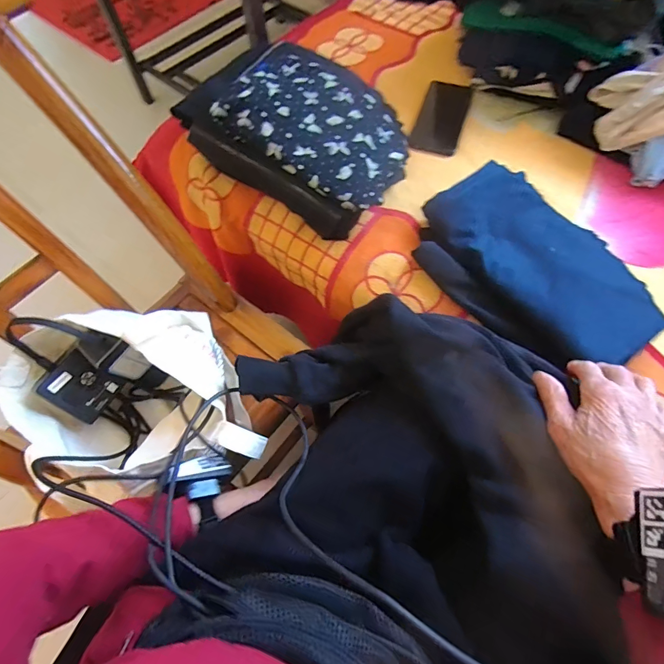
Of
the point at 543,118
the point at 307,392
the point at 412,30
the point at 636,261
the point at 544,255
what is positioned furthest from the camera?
the point at 412,30

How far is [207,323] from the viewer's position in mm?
621

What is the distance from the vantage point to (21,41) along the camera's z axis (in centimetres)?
39.9

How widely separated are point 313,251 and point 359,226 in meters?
0.08

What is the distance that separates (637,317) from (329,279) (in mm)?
382

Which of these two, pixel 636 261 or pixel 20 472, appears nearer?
pixel 20 472

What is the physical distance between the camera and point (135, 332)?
45.9 centimetres

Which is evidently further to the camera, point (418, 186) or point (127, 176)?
point (418, 186)

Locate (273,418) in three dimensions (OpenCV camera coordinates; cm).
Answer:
(-8.3, 12.3, 57.0)

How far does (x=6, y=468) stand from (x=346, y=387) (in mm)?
433

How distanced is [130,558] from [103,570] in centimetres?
2.5

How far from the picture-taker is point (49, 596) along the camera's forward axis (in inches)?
11.45

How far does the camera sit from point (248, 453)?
0.43 meters

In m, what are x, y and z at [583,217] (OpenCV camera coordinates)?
(0.371, -0.169, 0.594)

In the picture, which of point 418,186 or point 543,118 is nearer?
point 418,186

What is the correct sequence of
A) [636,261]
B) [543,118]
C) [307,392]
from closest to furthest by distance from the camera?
[307,392] < [636,261] < [543,118]

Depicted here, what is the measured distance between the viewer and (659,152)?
0.58 meters

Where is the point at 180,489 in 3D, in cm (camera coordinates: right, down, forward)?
(-14.9, 15.5, 39.6)

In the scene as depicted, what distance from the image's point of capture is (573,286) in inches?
18.71

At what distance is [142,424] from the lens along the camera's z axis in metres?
0.56

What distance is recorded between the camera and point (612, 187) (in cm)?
61.9

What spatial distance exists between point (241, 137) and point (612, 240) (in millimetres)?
547

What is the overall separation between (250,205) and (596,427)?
1.733 feet
